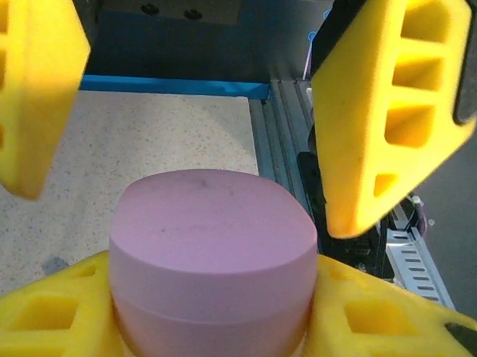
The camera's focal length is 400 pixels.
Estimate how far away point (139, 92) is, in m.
0.694
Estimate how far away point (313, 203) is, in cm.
47.1
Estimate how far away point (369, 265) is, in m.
0.410
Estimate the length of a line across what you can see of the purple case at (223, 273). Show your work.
Physical span ≈ 3.5 cm
Opposite edges: (109, 273), (315, 273)
Span in pixels = 315 − 109 = 206 px
